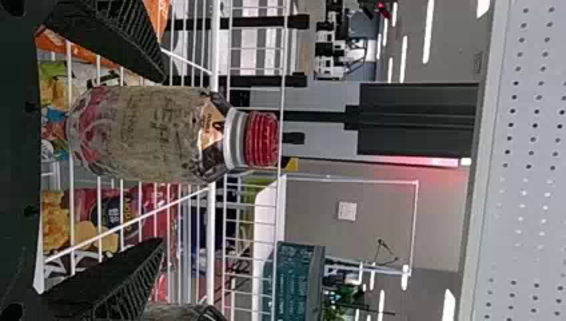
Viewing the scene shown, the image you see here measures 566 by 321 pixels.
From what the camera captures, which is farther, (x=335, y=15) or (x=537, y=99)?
(x=335, y=15)

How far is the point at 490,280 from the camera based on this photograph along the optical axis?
356 mm

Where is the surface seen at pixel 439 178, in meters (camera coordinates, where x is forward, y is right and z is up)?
(1.912, 1.042, -0.128)

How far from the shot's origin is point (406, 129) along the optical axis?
126.8cm

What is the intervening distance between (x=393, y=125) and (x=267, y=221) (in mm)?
684

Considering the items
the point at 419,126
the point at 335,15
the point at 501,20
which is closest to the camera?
the point at 501,20

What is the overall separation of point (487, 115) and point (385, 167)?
1704 millimetres

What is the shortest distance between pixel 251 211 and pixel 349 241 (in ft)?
3.902

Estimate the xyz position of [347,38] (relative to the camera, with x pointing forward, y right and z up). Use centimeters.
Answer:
(835.2, 187.2, 351.1)

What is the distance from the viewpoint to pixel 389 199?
77.00 inches

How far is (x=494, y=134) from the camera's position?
34.0 cm

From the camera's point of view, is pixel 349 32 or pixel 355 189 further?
pixel 349 32

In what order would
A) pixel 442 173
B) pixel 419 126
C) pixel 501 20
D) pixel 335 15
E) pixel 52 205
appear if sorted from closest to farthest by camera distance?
pixel 501 20
pixel 52 205
pixel 419 126
pixel 442 173
pixel 335 15

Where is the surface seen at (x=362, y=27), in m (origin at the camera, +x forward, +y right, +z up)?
(8.217, 2.263, 3.764)

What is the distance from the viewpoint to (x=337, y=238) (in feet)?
6.761

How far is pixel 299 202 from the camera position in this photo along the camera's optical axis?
210.7cm

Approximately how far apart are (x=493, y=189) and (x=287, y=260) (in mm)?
1122

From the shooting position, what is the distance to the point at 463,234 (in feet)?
1.189

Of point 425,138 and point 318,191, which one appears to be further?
point 318,191

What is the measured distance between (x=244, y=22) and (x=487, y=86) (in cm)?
146.8

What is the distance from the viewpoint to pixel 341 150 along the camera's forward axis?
201.9cm

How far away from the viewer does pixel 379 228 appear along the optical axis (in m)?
1.985

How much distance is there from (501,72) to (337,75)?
8.442 meters
